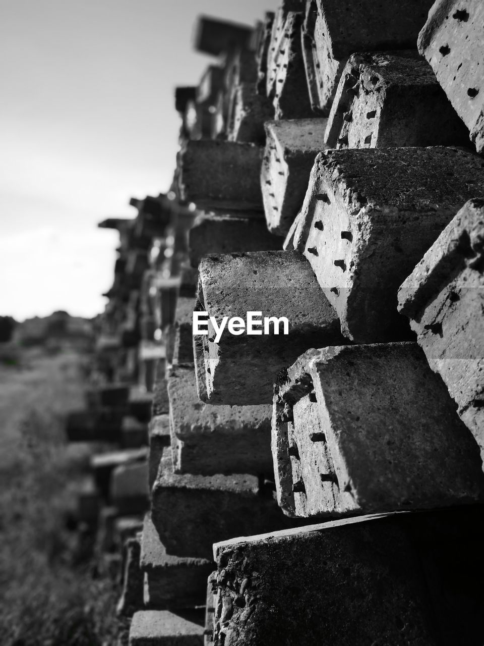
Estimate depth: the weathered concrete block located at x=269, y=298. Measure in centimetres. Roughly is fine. Seen from the camera, the weathered concrete block located at x=269, y=298 lies at a depth of 104 centimetres.
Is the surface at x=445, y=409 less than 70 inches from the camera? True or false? True.
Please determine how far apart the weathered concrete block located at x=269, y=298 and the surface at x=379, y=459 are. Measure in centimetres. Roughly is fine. A string stretched from the weathered concrete block located at x=269, y=298 to the surface at x=379, y=459 would measure 29 centimetres.
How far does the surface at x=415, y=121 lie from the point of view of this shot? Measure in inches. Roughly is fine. From where the picture was taken, the surface at x=415, y=121 is about 43 inches away.
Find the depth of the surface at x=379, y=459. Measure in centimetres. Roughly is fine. Relative to the camera, the surface at x=379, y=459 sits at a depth of 86 centimetres.
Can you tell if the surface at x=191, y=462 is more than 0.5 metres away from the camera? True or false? True.
